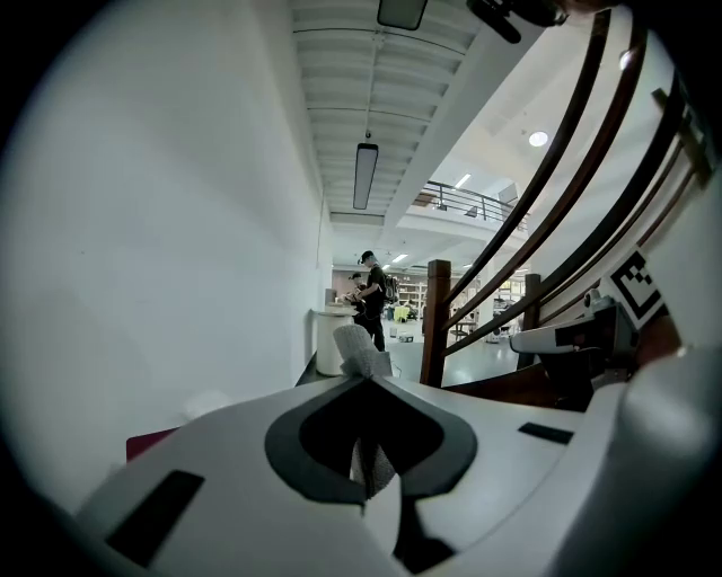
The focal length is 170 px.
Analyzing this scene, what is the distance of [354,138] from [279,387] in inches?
98.80

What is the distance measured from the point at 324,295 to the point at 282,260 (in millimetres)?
2223

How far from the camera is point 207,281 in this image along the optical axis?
468 mm

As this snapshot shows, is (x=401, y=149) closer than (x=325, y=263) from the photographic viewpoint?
Yes

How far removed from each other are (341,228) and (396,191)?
205.8 centimetres

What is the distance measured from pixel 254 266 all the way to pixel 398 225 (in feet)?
10.756

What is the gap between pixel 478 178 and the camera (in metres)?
4.103

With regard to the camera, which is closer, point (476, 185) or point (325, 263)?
point (325, 263)

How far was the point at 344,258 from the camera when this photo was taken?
7.005m

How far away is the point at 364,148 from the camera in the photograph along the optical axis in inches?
50.68

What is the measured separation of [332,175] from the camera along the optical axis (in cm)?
223.1

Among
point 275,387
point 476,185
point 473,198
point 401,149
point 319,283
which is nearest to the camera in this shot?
point 275,387

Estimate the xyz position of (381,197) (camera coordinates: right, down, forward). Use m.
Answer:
(0.326, -1.662, 2.817)

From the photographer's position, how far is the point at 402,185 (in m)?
2.288

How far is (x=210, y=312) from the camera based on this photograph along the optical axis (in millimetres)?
484

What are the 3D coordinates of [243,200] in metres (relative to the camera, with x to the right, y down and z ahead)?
(-0.540, -0.407, 0.618)

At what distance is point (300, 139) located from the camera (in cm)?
115.4
